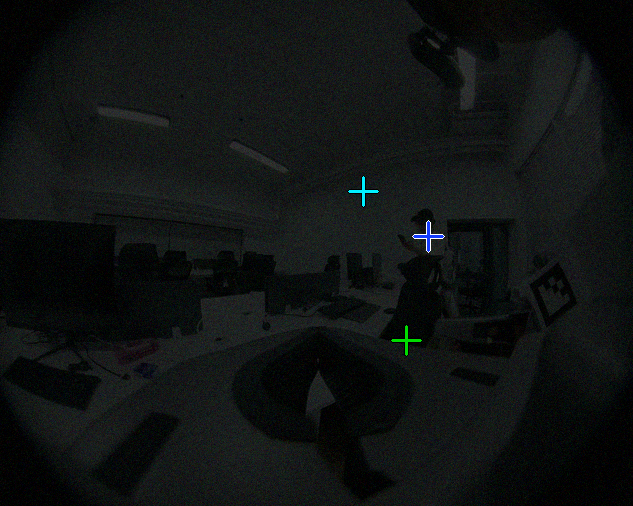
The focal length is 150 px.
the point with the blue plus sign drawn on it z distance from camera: 1.38 metres
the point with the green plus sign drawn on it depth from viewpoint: 0.52 metres
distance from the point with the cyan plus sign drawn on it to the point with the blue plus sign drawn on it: 1.76 metres
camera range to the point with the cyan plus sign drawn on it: 2.76 metres
